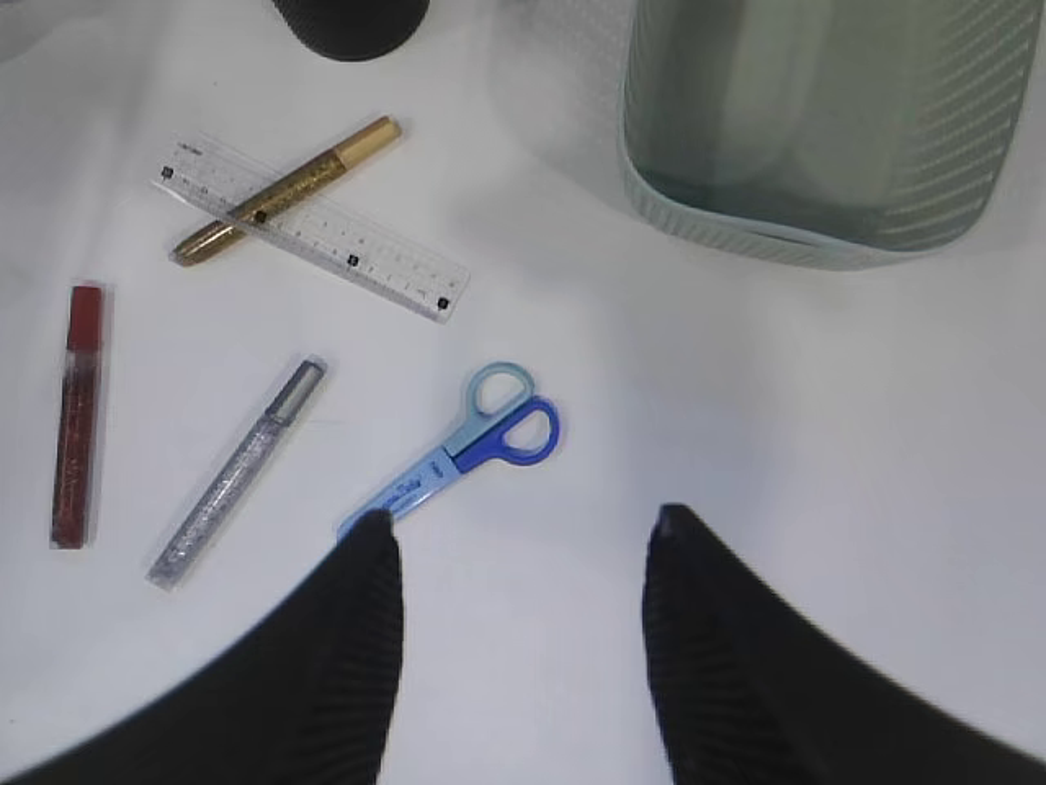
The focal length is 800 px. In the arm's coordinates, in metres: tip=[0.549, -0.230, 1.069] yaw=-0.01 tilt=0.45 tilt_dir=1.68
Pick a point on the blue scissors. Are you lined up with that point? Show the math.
Blue scissors: at (456, 453)
Where the gripper would land: (541, 424)
Offset right in the image ≈ -0.042 m
Offset up in the image ≈ -0.013 m
Image right, in the arm's axes = (cos(yaw), sin(yaw)) = (cos(-0.01), sin(-0.01)) = (1.000, -0.010)
Image up, in the arm's axes = (-sin(yaw), cos(yaw)) = (0.010, 1.000)
Move = offset right · image right + offset up · image up = -0.042 · (1.000, -0.010) + (-0.013) · (0.010, 1.000) = (-0.042, -0.013) m
Target = tip + move = (0.549, -0.230) + (-0.042, -0.013) = (0.507, -0.243) m
Distance to move = √((-0.042)² + (-0.013)²) = 0.044 m
Lined up (within 0.02 m)? 0.044 ≥ 0.02, so no
